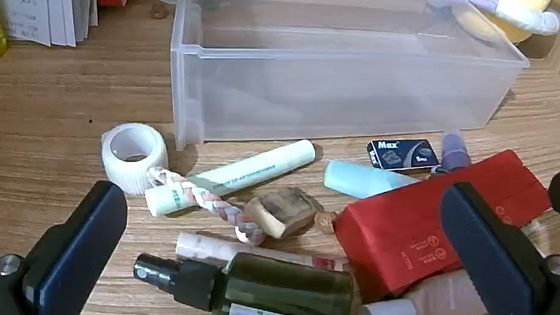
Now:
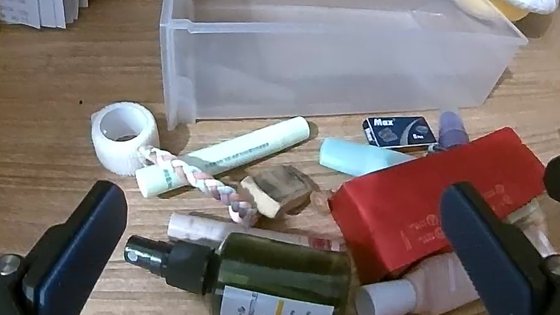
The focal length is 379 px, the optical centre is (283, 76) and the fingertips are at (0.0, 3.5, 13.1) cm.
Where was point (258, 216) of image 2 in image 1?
[264, 236]
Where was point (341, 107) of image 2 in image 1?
[346, 129]
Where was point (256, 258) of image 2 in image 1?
[262, 277]
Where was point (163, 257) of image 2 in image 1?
[171, 275]
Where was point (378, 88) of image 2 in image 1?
[383, 110]
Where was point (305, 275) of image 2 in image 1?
[309, 294]
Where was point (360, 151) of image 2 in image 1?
[365, 173]
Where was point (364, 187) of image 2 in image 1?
[368, 209]
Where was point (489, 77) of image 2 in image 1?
[492, 99]
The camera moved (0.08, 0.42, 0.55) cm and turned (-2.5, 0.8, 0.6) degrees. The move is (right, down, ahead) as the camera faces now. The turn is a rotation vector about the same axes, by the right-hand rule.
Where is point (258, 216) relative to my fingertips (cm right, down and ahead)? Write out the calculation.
Match in image 1: (264, 236)
Lens distortion: small
Corrected for the turn = (264, 236) rotated by (2.5, -0.8, -0.6) degrees = (261, 217)
Shift in x = 261 - 258 = 3 px, too small to triangulate
Depth ~ 17.7 cm
Right of the camera ~ -1.2 cm
Down from the camera ~ 6.9 cm
Offset = (right, down, depth) - fingertips = (-1.2, 6.9, 17.7) - (0.0, 3.5, 13.1) = (-1.2, 3.4, 4.6) cm
Would the fingertips close on that exact spot? no
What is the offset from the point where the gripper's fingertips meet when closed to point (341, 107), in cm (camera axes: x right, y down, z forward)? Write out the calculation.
Match in image 1: (346, 129)
Lens distortion: small
Corrected for the turn = (346, 129) rotated by (2.5, -0.8, -0.6) degrees = (341, 112)
Shift in y = 112 - 107 = 5 px, too small to triangulate
Depth ~ 25.8 cm
Right of the camera = (x - centre x) * depth / focal length = (341 - 283) * 25.8 / 379 = 3.9 cm
Down from the camera = (y - centre y) * depth / focal length = (107 - 76) * 25.8 / 379 = 2.1 cm
Offset = (right, down, depth) - fingertips = (3.9, 2.1, 25.8) - (0.0, 3.5, 13.1) = (3.9, -1.4, 12.7) cm
Would the fingertips close on that exact spot? no
